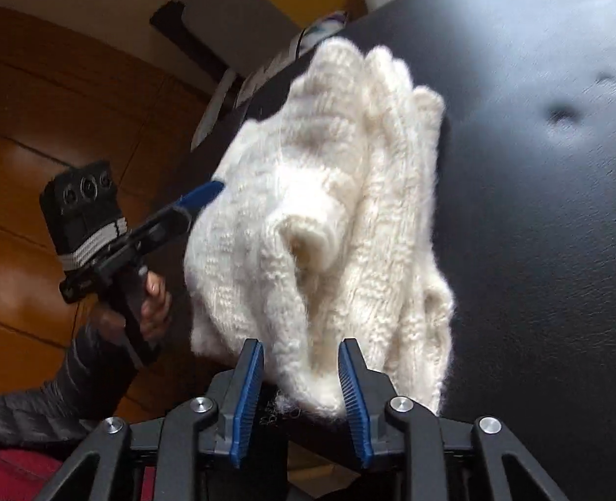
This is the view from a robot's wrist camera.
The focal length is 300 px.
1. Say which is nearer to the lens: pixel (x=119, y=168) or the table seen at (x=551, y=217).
the table seen at (x=551, y=217)
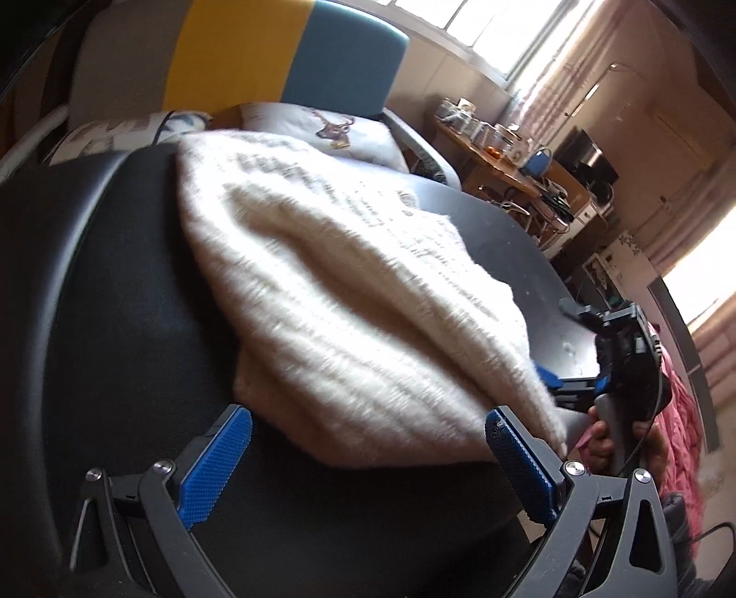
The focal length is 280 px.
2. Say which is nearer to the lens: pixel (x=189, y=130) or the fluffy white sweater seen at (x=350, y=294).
the fluffy white sweater seen at (x=350, y=294)
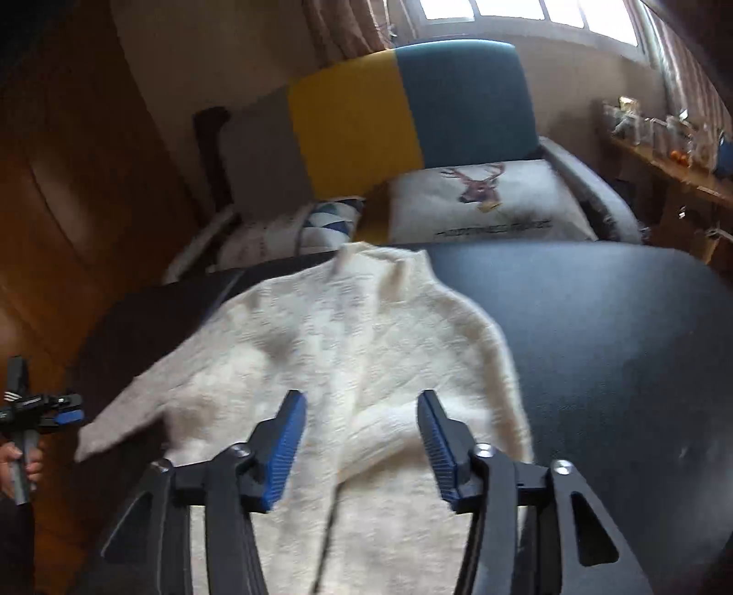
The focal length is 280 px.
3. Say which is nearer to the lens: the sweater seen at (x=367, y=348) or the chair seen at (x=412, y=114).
the sweater
